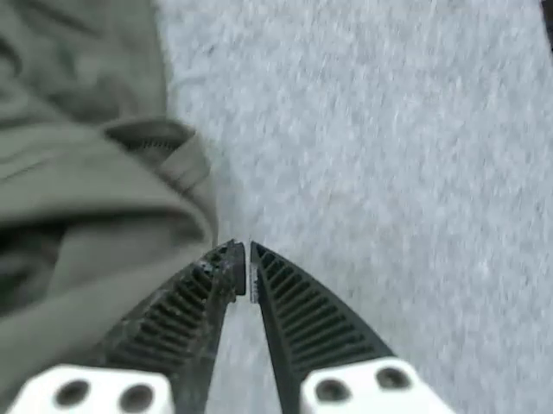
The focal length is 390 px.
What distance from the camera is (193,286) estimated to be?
110 mm

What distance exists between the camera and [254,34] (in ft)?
0.721

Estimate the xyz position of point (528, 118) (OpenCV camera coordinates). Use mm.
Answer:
(189, -62, 290)

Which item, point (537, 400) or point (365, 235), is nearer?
point (365, 235)

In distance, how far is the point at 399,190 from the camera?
264mm

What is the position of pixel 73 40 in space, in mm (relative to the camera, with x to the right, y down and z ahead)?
(-98, -80, 193)

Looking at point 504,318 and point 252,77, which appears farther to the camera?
point 504,318

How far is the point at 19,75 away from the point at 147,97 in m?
0.057

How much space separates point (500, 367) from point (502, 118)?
0.644ft

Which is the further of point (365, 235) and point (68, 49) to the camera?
point (365, 235)

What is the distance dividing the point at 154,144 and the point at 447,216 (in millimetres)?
205

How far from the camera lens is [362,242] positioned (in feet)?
0.851

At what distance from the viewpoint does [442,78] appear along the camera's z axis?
0.862 ft

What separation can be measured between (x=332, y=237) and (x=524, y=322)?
0.191 meters

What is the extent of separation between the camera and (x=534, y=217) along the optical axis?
0.305 metres

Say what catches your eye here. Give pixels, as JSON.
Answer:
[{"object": "olive shirt", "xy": [86, 198]}]

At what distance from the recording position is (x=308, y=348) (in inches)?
3.54

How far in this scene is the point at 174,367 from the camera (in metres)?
0.081
